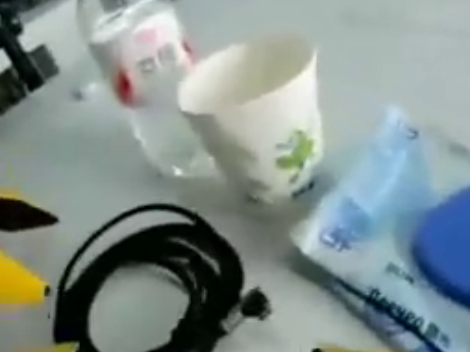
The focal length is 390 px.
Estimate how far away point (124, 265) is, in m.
0.227
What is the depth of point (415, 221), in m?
0.162
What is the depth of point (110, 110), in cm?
42.1
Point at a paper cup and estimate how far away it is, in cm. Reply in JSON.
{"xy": [248, 104], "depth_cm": 15.9}
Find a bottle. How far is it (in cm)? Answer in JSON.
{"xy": [128, 23], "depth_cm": 20.5}
